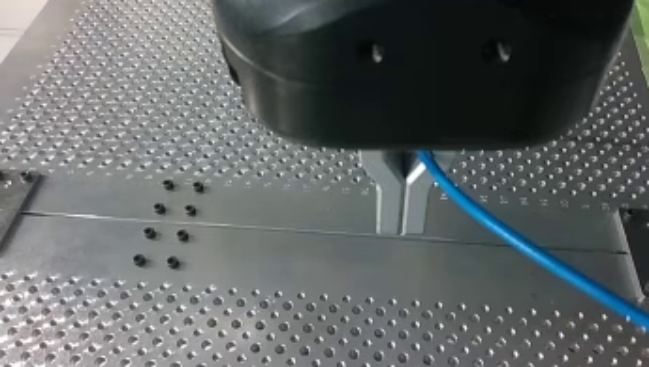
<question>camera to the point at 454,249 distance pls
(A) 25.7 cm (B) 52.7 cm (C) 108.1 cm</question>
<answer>B</answer>
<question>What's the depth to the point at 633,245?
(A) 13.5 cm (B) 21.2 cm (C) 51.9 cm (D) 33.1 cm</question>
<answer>C</answer>
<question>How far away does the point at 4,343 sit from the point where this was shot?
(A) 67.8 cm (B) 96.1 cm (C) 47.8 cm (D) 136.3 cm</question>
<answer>C</answer>
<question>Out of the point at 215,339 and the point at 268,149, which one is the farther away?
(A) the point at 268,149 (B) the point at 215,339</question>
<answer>A</answer>
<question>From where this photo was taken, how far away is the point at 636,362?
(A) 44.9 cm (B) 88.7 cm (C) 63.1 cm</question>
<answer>A</answer>
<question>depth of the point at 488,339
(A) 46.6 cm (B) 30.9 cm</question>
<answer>A</answer>
